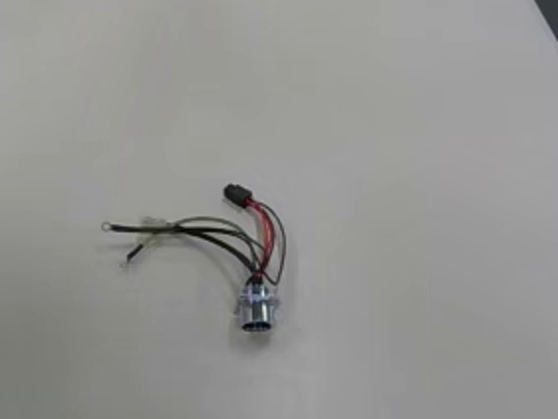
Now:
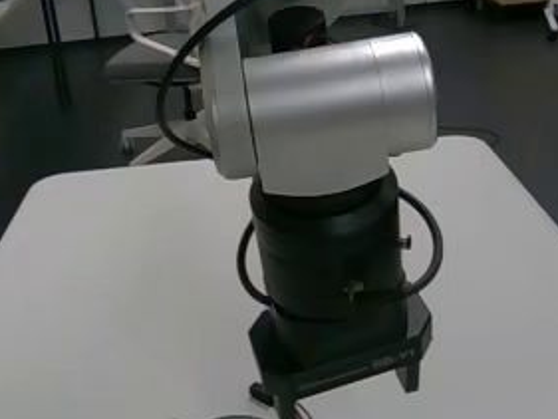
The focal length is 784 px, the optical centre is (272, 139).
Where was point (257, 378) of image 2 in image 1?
[233, 179]
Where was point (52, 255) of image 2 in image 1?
[33, 27]
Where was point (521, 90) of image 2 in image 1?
out of view
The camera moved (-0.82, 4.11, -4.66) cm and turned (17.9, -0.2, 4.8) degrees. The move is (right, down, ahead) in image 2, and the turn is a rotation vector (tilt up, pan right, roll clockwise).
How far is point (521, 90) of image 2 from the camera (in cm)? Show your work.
In image 1: out of view, so can't triangulate
Depth ~ 372.7 cm
